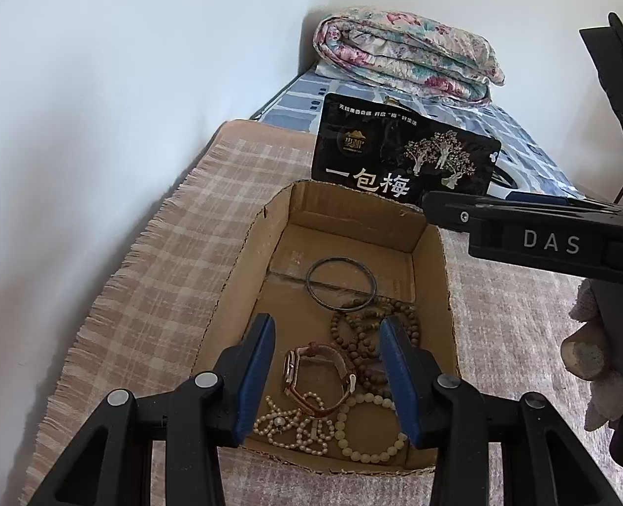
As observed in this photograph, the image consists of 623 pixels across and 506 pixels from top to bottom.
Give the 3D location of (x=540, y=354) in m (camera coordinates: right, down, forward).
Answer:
(0.265, 0.121, 0.266)

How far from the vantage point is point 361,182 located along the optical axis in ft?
1.247

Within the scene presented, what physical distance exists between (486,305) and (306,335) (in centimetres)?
21.8

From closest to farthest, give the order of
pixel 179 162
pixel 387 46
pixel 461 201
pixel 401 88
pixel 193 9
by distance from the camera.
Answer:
pixel 461 201, pixel 193 9, pixel 179 162, pixel 387 46, pixel 401 88

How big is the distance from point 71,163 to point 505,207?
1.039 ft

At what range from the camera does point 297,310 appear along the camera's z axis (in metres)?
0.279

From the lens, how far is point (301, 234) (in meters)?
0.349

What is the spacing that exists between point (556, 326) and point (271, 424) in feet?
1.208

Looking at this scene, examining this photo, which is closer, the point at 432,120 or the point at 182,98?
the point at 432,120

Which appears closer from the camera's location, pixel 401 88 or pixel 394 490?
pixel 394 490

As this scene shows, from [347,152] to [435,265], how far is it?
0.586 ft

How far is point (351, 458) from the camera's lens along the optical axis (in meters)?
0.188

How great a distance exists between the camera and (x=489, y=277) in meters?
0.346

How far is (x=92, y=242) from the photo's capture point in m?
0.258

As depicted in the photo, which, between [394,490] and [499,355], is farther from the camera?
[499,355]

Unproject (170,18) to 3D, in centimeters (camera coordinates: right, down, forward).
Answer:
(-17.6, -28.1, 25.5)

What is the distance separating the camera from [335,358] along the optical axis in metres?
0.238

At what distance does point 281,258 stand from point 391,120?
209mm

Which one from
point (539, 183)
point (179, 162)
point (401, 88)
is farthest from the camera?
point (401, 88)

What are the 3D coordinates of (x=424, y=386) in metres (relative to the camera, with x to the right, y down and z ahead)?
(0.030, 0.036, 0.072)

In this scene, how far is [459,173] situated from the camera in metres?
0.353

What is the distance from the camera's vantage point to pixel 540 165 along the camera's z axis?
0.768 meters

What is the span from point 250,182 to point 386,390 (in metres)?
0.327
